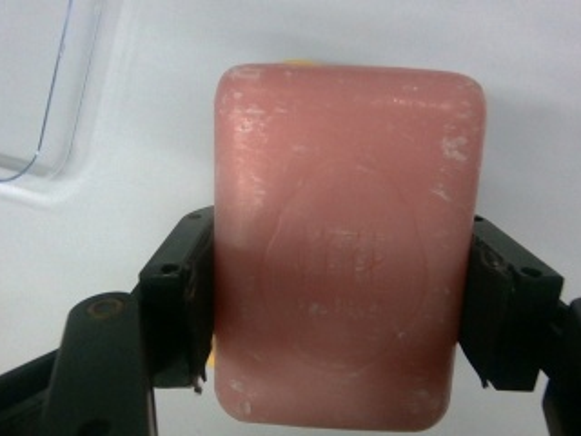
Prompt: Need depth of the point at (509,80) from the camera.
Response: 177 millimeters.

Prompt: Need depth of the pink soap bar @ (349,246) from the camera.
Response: 76 millimeters.

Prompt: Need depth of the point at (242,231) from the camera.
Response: 77 millimeters.

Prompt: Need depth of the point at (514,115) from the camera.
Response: 176 millimeters.

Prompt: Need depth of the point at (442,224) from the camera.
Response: 75 millimeters.

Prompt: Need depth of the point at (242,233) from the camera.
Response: 77 millimeters.

